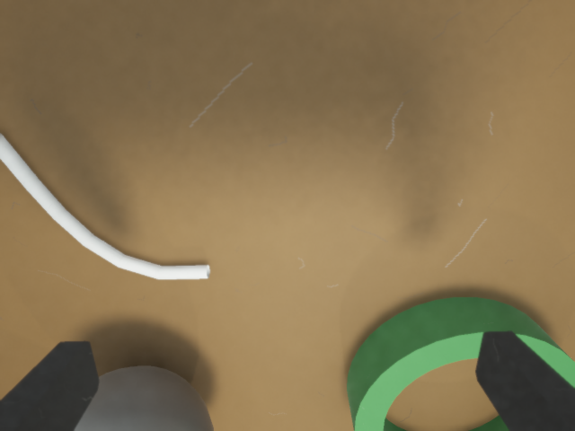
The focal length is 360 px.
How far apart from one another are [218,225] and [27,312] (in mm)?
102

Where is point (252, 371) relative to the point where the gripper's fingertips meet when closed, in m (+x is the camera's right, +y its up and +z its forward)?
(-0.018, -0.037, 0.078)

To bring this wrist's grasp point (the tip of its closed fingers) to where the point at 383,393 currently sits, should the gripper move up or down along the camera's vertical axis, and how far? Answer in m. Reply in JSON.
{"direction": "down", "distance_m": 0.035}

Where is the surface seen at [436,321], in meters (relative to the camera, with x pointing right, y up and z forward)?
(0.063, -0.045, 0.153)

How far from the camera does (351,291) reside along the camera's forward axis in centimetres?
16.3

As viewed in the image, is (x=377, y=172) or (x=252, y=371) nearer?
(x=377, y=172)

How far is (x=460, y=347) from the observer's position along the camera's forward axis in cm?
14.4

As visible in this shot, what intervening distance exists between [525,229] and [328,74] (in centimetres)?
10.4

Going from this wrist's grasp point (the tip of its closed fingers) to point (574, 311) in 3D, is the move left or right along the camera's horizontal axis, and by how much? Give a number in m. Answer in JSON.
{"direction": "right", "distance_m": 0.132}

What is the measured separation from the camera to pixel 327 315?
16.8 centimetres

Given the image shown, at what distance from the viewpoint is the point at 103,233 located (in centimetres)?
15.3

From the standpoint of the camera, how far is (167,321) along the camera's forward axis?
0.557 ft

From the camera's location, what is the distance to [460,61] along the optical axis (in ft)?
0.420

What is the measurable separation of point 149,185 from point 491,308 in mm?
153

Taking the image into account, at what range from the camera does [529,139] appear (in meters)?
0.138

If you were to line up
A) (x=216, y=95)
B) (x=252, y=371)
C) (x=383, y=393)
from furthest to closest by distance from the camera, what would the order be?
1. (x=252, y=371)
2. (x=383, y=393)
3. (x=216, y=95)

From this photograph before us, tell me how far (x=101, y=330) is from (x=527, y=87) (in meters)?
0.206

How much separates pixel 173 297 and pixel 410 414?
137 mm

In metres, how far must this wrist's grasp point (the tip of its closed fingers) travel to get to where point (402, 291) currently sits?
0.080

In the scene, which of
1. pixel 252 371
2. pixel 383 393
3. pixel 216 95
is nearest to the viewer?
pixel 216 95

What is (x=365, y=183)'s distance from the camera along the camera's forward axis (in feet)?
0.475

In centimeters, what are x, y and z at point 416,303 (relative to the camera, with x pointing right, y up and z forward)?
(5.9, -4.0, 16.5)

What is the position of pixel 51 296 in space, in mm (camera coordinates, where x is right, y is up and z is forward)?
(-107, -37, 165)

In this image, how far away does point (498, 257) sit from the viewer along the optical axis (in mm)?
156

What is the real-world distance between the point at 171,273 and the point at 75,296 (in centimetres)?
5.0

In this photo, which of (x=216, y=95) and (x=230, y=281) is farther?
(x=230, y=281)
